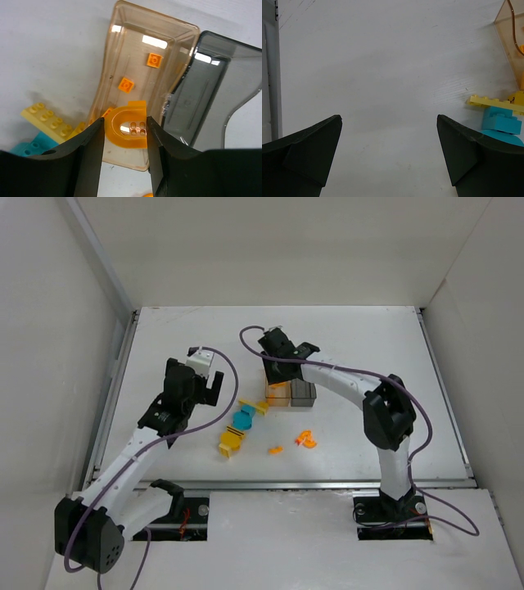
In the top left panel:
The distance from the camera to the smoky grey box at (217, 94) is 23 cm.
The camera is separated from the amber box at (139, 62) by 21 cm.
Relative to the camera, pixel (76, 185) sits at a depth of 7 cm.
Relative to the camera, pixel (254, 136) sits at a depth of 24 cm.
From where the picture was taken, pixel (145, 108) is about 14 cm away.
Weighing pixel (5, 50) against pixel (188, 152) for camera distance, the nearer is pixel (188, 152).
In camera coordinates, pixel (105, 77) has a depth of 22 cm.
